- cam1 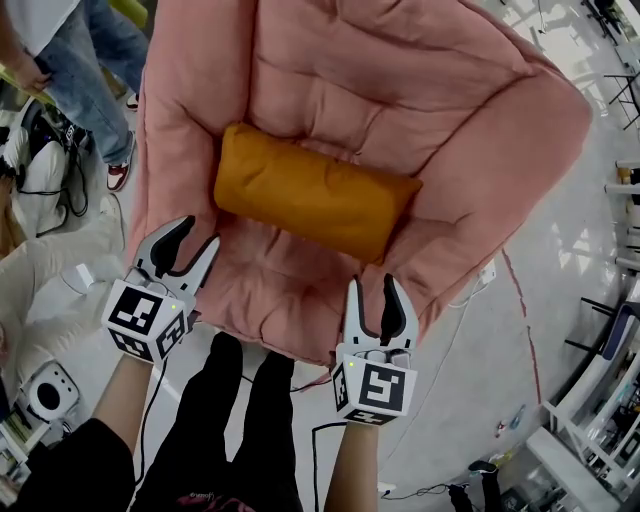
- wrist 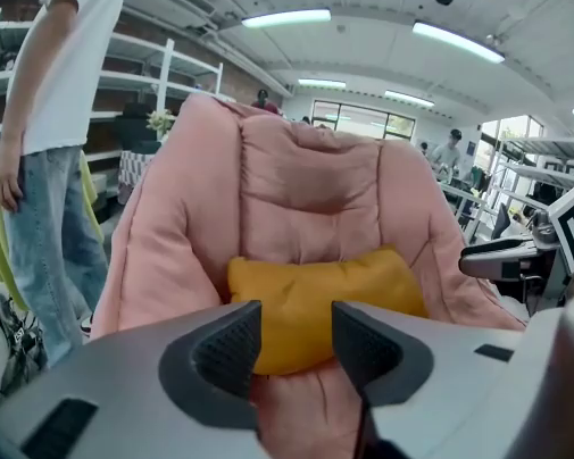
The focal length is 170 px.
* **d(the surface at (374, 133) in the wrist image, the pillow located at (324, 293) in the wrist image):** 559 cm
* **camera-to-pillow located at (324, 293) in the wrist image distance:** 23 cm
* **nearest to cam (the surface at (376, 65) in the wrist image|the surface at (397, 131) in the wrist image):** the surface at (376, 65) in the wrist image
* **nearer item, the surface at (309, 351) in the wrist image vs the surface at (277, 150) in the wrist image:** the surface at (309, 351) in the wrist image
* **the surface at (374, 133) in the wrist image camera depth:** 428 cm
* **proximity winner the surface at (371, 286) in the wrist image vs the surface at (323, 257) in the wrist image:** the surface at (371, 286) in the wrist image
